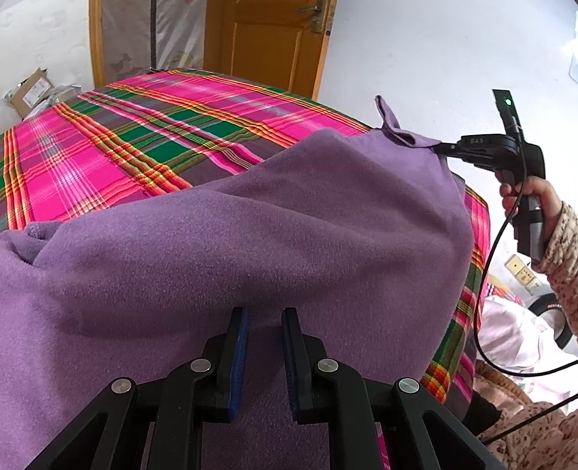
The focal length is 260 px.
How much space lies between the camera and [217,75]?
0.509m

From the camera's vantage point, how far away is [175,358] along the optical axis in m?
0.093

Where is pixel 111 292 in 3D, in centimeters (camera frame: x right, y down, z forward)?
(-7.1, 2.3, 8.8)

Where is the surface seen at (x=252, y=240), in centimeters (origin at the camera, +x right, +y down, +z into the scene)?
(-1.7, 0.3, 12.6)

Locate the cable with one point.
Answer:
(486, 265)

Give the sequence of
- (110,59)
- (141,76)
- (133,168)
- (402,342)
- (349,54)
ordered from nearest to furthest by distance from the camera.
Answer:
(402,342)
(133,168)
(141,76)
(110,59)
(349,54)

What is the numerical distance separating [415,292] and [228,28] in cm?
191.9

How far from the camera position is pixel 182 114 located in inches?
12.28

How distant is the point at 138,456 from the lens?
0.043 metres

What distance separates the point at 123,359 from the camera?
84 millimetres

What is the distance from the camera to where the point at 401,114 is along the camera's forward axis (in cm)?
113.0

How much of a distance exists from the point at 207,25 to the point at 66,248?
6.073 feet

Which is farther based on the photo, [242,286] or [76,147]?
[76,147]

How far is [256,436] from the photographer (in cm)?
8.3

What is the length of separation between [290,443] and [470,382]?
0.136 m

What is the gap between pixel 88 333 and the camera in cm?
8.2

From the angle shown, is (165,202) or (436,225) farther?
(436,225)

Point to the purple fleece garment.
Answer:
(226, 252)

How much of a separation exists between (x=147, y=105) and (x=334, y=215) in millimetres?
357
